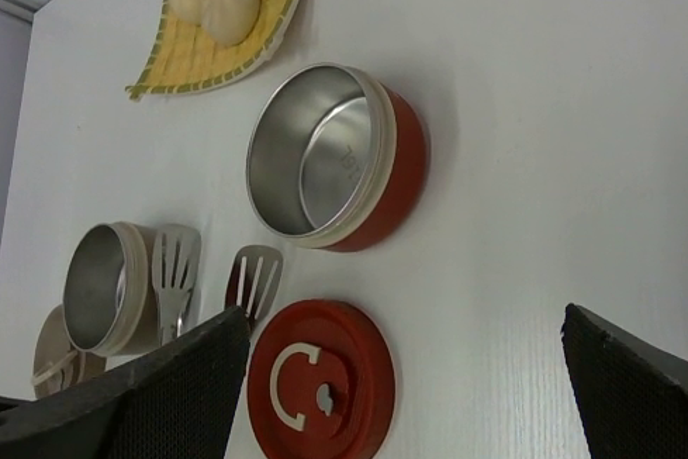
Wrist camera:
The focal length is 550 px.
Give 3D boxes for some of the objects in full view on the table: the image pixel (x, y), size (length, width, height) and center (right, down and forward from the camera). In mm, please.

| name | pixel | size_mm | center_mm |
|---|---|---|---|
| red metal food container | [338, 159] | [114, 111, 57] | [-5, -44, 361] |

